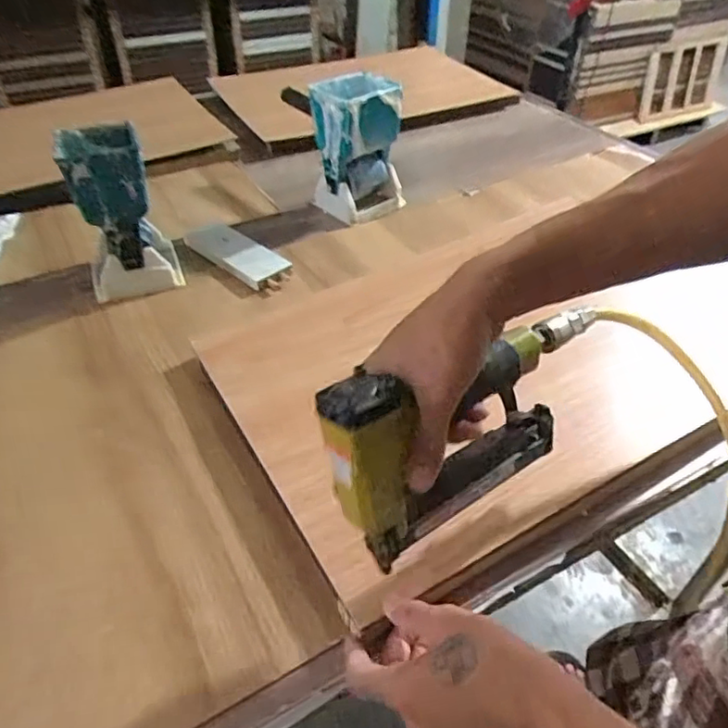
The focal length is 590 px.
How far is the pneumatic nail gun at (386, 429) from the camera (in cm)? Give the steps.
Endpoints: (331, 478), (553, 422)
Actual span ≈ 15.9 cm
Span in pixels = √((553 − 331)² + (478 − 422)²) = 229 px
Distance = focal length × actual span / span in pixels = 590 × 15.9 / 229 = 41.0 cm
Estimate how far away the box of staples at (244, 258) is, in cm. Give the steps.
Endpoints: (183, 237), (291, 267)
Actual span ≈ 15.0 cm
Span in pixels = √((291 − 183)² + (267 − 237)²) = 112 px
Distance = focal length × actual span / span in pixels = 590 × 15.0 / 112 = 79.0 cm
